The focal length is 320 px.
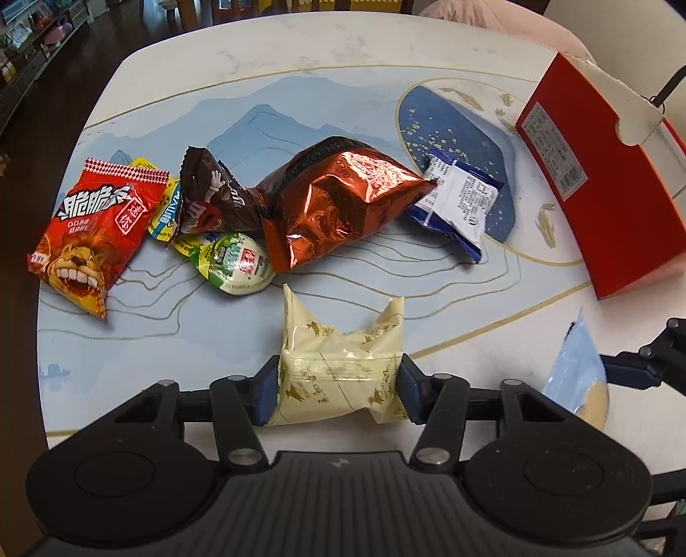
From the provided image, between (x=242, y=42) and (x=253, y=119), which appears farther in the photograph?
(x=242, y=42)

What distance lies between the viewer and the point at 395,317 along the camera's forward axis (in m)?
0.145

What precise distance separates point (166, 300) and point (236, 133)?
14.5 centimetres

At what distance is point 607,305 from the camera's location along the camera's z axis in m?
0.210

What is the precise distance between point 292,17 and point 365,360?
463 millimetres

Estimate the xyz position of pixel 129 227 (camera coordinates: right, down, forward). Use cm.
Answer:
(-13.0, -3.6, 16.6)

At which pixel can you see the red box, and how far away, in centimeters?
[600, 193], 19.1 centimeters

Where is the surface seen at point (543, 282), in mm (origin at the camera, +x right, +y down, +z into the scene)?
(154, -2, 209)

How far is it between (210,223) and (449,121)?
23.4 cm

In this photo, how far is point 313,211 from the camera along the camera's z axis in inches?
6.36

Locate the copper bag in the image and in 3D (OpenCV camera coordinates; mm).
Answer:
(338, 205), at (-1, -42, 167)

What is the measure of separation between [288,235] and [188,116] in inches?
7.23

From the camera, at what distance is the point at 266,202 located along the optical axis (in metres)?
0.191

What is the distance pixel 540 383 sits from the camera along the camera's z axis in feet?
0.588

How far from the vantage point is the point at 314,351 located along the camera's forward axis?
0.126 metres

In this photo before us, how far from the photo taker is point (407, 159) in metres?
0.236

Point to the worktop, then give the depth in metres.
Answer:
(257, 56), 0.281 metres

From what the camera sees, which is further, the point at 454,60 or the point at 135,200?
the point at 454,60

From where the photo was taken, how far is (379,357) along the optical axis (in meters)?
0.128

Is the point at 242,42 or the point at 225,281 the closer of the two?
the point at 225,281

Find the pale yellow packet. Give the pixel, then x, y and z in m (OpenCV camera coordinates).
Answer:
(338, 372), at (0.000, 0.034, 0.123)
